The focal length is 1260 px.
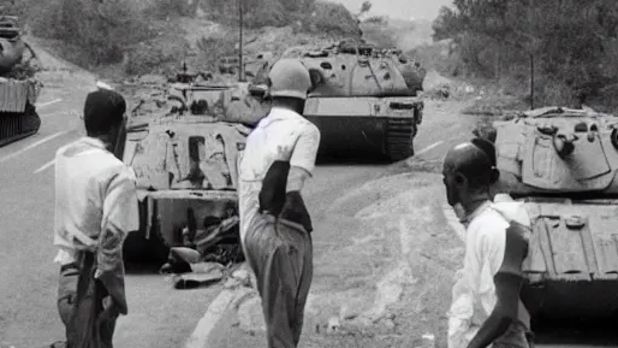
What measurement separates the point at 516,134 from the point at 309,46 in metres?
16.6

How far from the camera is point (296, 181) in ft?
22.1

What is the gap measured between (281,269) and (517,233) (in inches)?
69.7

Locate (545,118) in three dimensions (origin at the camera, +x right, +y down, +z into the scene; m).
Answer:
(2.36, -0.55, 12.89)

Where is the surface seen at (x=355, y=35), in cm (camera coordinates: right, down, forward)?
(162, -488, 4503)

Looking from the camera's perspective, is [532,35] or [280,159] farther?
[532,35]

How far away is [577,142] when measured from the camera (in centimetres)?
1247

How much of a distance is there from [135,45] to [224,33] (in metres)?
5.30

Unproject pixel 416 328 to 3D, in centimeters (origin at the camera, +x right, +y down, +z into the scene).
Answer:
(88, 126, 1036)

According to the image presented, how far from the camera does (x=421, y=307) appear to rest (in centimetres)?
1106

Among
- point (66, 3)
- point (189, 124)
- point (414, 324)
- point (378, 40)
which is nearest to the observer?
point (414, 324)

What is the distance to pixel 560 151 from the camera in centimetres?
1226

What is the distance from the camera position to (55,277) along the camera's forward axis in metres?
12.5

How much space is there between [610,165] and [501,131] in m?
1.13

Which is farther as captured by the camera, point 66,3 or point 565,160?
point 66,3

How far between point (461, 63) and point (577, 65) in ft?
52.8

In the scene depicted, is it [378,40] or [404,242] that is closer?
[404,242]

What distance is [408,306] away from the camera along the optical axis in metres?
11.1

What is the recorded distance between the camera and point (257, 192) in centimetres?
684

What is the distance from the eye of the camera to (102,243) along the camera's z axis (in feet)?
18.8

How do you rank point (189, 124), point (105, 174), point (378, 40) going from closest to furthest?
1. point (105, 174)
2. point (189, 124)
3. point (378, 40)

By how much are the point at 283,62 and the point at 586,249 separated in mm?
4911

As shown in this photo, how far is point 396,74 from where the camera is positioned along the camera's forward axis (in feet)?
83.0
